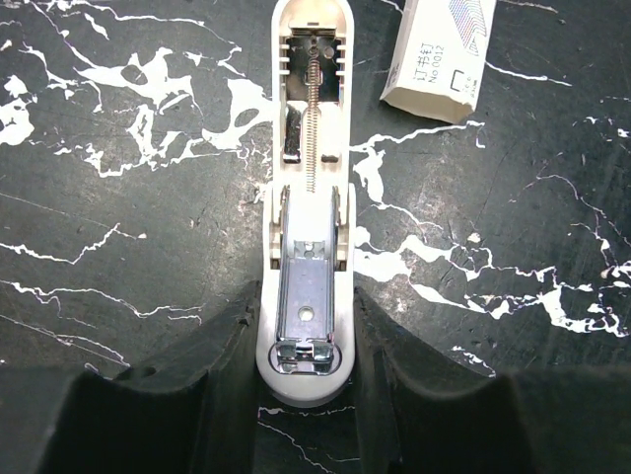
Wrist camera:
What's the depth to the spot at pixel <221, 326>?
102 mm

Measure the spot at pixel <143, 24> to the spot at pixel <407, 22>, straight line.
95 mm

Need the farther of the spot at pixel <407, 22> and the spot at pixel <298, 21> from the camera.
the spot at pixel <407, 22>

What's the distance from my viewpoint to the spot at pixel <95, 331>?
147 mm

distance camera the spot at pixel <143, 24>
155 mm

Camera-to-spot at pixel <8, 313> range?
145 mm

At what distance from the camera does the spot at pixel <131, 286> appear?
148 mm

